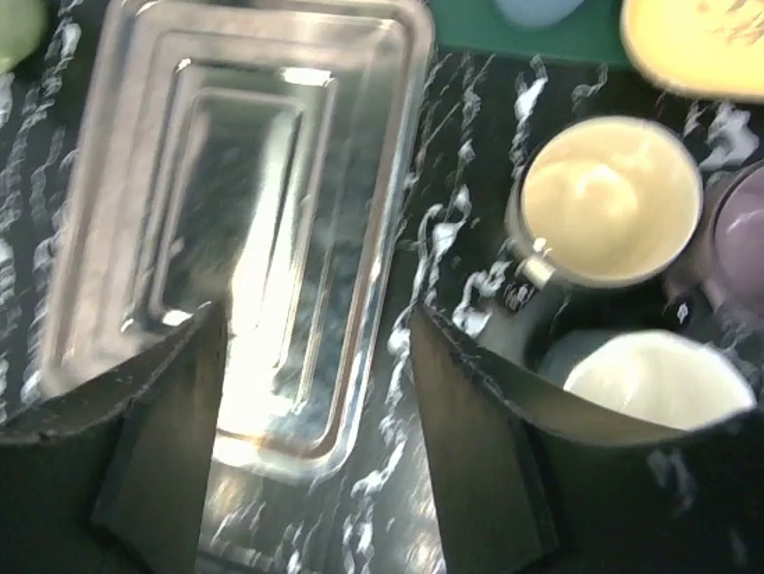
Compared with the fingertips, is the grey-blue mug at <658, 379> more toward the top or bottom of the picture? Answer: The grey-blue mug at <658, 379> is nearer the bottom of the picture than the fingertips.
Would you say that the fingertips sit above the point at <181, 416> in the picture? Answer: Yes.
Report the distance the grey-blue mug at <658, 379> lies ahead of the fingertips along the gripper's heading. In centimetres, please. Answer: 2.7 centimeters forward.
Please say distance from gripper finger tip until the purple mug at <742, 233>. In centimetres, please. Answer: Looks like 23.7 centimeters.
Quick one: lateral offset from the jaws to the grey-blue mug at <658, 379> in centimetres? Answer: Something like 15.0 centimeters right.
